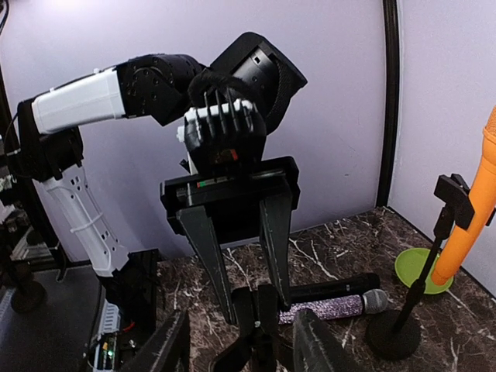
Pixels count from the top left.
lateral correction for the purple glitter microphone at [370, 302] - right
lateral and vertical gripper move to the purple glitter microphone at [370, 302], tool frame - 240 mm to the right / 288 mm down
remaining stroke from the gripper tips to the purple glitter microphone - 226 mm
